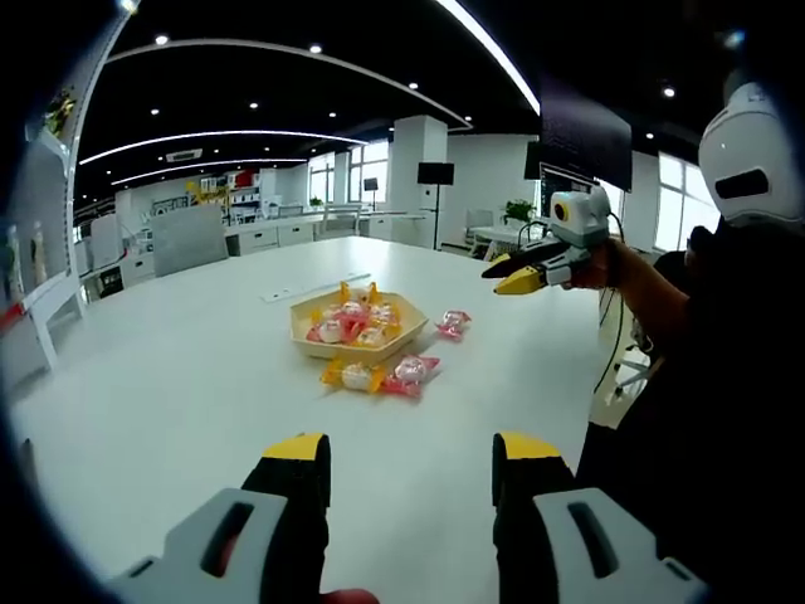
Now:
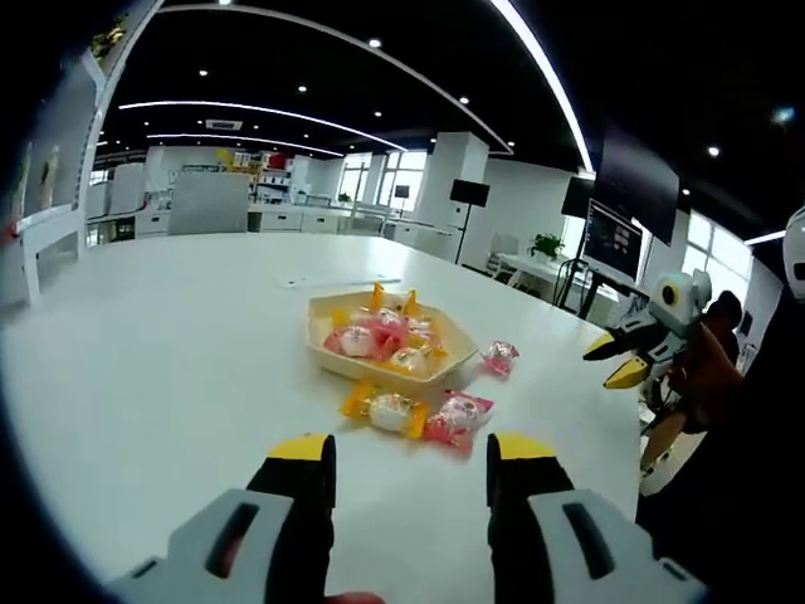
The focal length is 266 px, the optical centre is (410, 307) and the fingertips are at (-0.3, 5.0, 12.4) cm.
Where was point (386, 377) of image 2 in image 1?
[352, 352]
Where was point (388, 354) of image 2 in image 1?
[355, 336]
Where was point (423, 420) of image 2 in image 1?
[380, 379]
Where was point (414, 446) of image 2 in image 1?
[379, 398]
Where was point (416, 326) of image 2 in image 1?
[378, 311]
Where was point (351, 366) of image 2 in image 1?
[327, 350]
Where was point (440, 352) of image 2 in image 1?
[396, 327]
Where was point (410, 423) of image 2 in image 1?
[371, 382]
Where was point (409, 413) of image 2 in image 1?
[369, 374]
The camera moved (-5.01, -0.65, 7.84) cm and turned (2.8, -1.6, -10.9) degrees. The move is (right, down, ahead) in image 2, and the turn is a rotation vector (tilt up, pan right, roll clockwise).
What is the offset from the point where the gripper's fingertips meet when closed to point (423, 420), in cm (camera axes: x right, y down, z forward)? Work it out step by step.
Match in image 1: (380, 379)
Lens distortion: small
With the camera's turn undone = (380, 379) rotated by (-2.8, 1.6, 10.9) degrees = (373, 386)
Parallax in x = 373 - 423 = -50 px
Pixels from centre = 373 - 410 = -37 px
Depth = (focal length * move right - pixels from centre * move ahead) / parallax = (266 * (-5.01) - (-37) * 7.84) / (-50) = (-1332.66 - (-290.08)) / (-50) = -1042.58 / (-50) = 20.9 cm
Right of the camera ~ 1.1 cm
Down from the camera ~ 9.5 cm
Offset = (right, down, depth) - fingertips = (1.1, 9.5, 20.9) - (-0.3, 5.0, 12.4) = (1.4, 4.5, 8.5) cm
Between the fingers? no
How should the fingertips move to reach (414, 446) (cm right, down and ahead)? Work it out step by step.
Match in image 1: (379, 398)
Lens distortion: too large to triangulate
Depth by eye ~ 18.9 cm
Right of the camera ~ 0.3 cm
Down from the camera ~ 10.9 cm
Offset = (right, down, depth) - fingertips = (0.3, 10.9, 18.9) - (-0.3, 5.0, 12.4) = (0.6, 5.9, 6.5) cm
Between the fingers? no
